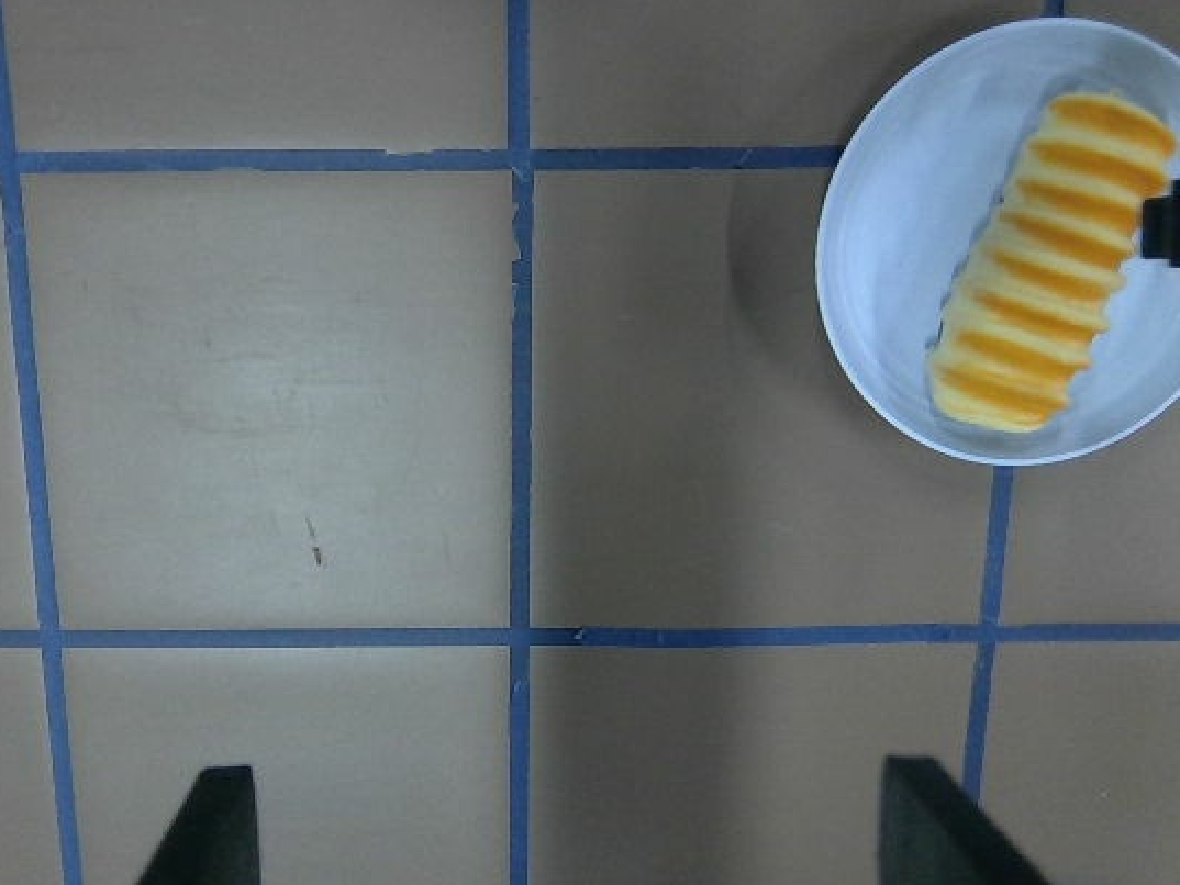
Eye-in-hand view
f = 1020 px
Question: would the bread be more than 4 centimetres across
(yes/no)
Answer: Yes

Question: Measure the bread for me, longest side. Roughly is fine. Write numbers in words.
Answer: Fifteen centimetres

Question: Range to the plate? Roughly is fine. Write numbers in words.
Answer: Forty-eight centimetres

